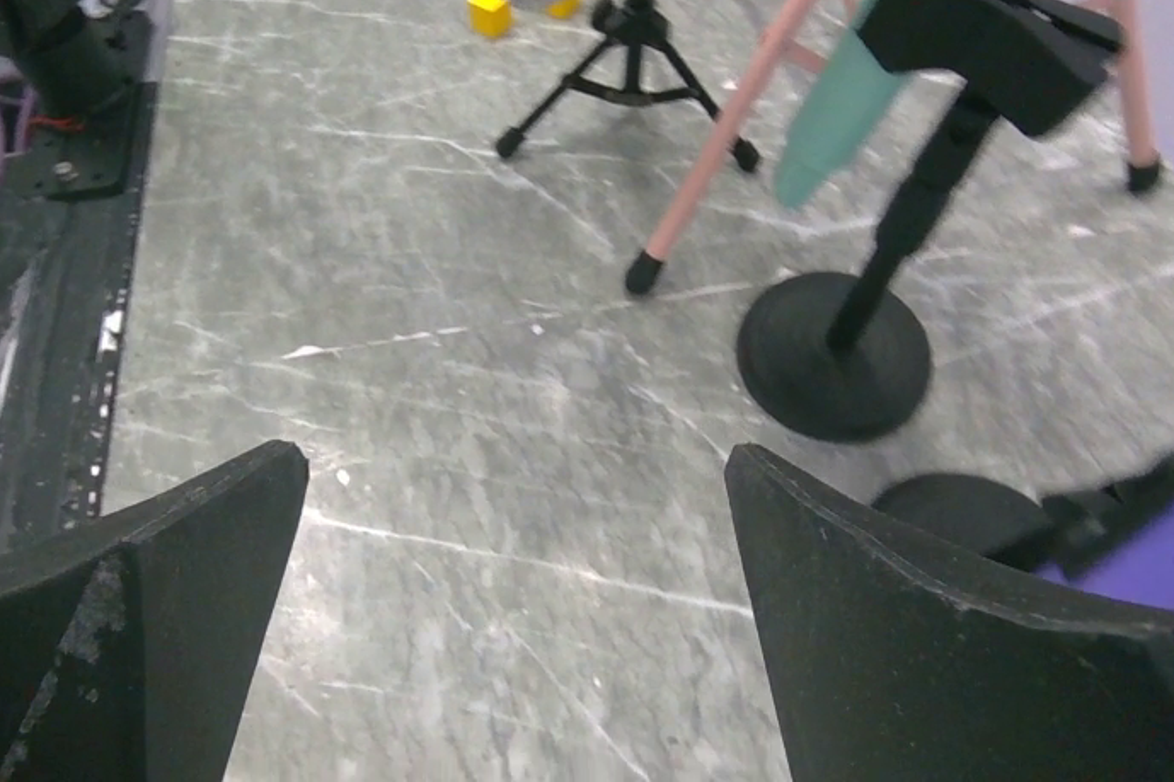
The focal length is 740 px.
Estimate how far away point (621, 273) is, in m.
0.471
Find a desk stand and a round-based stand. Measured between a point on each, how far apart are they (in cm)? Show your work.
Desk stand: at (834, 348), depth: about 41.8 cm
Round-based stand: at (842, 397), depth: about 40.6 cm
Offset across the image: about 2.8 cm
Depth offset = 41.8 - 40.6 = 1.2 cm
Total distance = sqrt(offset across the image^2 + depth offset^2) = sqrt(2.8^2 + 1.2^2) = 3.0 cm
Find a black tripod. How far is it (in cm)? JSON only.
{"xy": [633, 24], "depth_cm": 46.9}
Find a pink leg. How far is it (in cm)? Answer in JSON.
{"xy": [687, 203], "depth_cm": 42.4}
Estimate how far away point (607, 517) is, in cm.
39.2
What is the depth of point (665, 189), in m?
0.504
